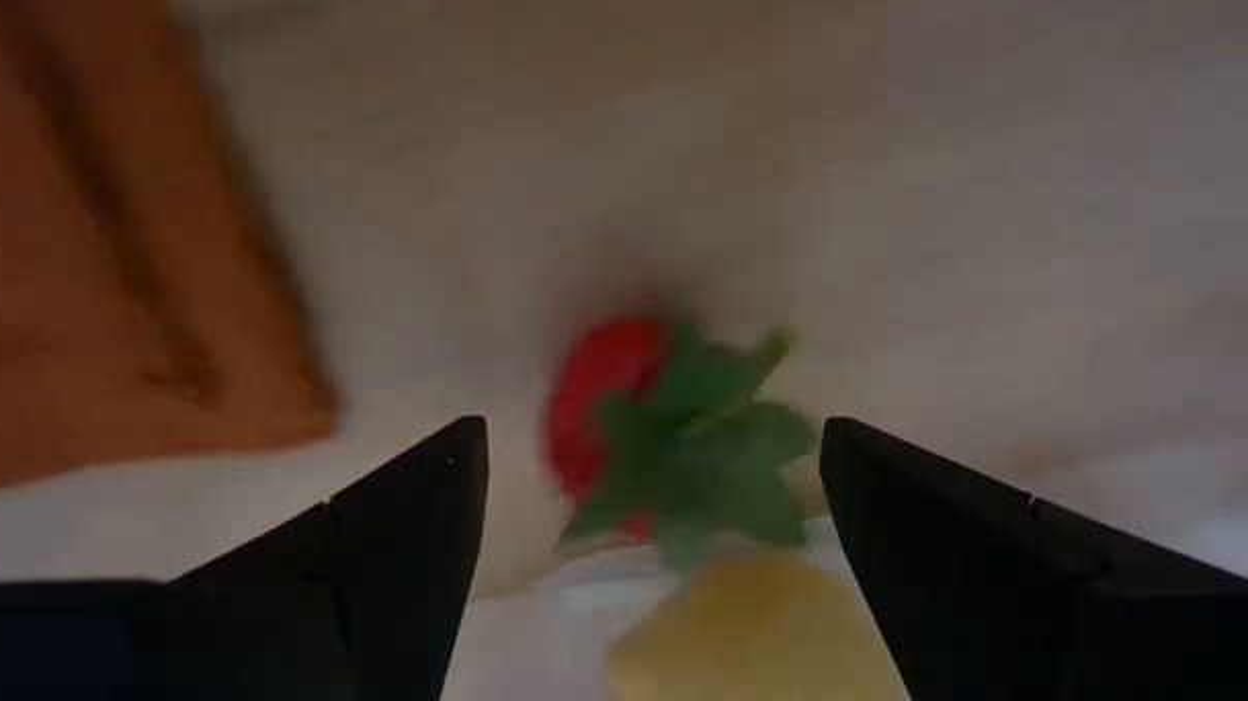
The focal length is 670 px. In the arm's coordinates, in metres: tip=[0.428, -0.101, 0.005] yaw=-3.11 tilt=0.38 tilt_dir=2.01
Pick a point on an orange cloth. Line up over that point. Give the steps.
Orange cloth: at (80, 253)
Spot straight below the gripper: (639, 391)
Offset right in the picture: about -0.076 m
Offset up in the picture: about 0.039 m
Picture right, in the arm's axes = (cos(yaw), sin(yaw)) = (cos(-3.11), sin(-3.11)) = (-1.000, -0.032)
Picture up, in the arm's axes = (-sin(yaw), cos(yaw)) = (0.032, -1.000)
Move = offset right * picture right + offset up * picture up = -0.076 * (-1.000, -0.032) + 0.039 * (0.032, -1.000) = (0.077, -0.037) m
New position = tip + move = (0.428, -0.101) + (0.077, -0.037) = (0.505, -0.138) m
Distance to move = sqrt(0.077^2 + (-0.037)^2) = 0.085 m
Lined up before the move (within 0.02 m)? 0.085 >= 0.02, so no
